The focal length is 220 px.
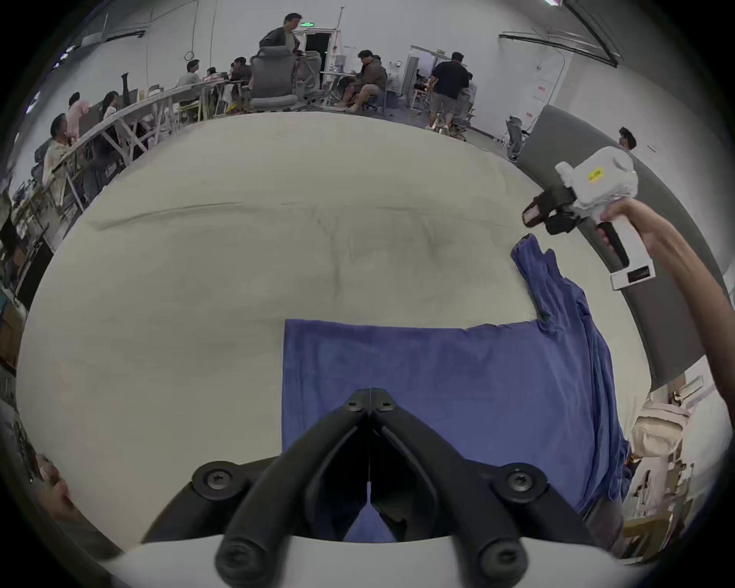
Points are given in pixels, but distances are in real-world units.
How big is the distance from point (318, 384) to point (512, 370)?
230mm

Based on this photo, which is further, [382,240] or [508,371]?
[382,240]

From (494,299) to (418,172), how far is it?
1.267 ft

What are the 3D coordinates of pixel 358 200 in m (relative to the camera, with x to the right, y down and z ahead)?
(-0.017, -0.165, 0.360)

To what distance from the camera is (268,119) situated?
0.669m

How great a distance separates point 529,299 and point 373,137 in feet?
2.251

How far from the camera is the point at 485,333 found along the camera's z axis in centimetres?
24.9

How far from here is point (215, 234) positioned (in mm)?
260

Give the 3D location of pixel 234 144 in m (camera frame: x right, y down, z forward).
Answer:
(-0.398, -0.449, 0.468)

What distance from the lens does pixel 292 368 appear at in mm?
188

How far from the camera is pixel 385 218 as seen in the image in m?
0.342

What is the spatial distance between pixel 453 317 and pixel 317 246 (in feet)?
0.644

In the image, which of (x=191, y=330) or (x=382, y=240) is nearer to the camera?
(x=191, y=330)

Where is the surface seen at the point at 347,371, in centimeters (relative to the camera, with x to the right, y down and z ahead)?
(-1.9, 7.2, 19.7)

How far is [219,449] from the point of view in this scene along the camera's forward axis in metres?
0.129

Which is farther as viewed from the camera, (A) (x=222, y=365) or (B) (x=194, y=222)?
(B) (x=194, y=222)

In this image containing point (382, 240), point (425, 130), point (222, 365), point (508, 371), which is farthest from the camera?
point (425, 130)

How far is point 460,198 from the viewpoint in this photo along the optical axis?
45.2 cm

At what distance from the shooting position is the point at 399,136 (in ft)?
2.289

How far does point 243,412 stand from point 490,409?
9.74 inches

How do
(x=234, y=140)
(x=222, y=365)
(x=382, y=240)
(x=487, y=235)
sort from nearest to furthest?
1. (x=222, y=365)
2. (x=382, y=240)
3. (x=487, y=235)
4. (x=234, y=140)

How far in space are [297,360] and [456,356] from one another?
0.555 feet

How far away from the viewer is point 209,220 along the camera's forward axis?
0.274 m
